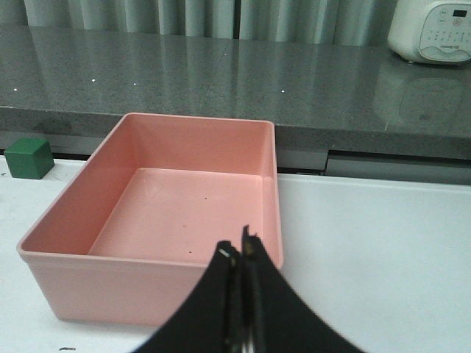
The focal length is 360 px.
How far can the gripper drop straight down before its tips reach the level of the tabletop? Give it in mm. 253 millimeters
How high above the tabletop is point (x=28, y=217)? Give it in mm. 0 millimeters
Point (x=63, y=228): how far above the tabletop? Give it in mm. 69 millimeters
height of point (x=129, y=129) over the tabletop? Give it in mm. 80 millimeters
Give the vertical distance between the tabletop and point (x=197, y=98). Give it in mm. 92 millimeters
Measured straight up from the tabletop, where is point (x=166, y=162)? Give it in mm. 18 millimeters
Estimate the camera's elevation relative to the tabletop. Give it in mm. 342 millimeters
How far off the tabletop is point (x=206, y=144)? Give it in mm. 58 millimeters
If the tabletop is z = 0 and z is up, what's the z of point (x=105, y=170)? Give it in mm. 69 millimeters
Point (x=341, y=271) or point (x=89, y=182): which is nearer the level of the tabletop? point (x=341, y=271)
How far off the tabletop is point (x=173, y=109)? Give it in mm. 93 millimeters
